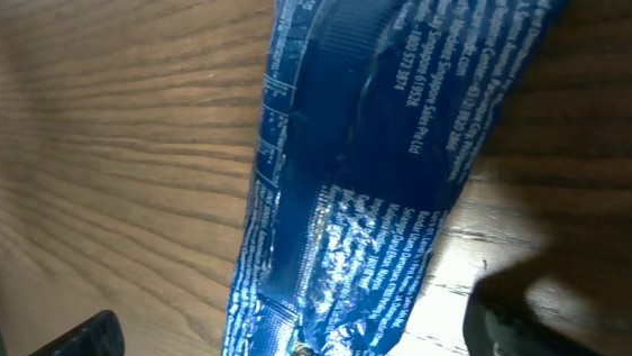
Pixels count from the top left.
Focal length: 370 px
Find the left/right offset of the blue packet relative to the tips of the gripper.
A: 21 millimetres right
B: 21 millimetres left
A
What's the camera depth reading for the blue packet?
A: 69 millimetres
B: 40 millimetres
A
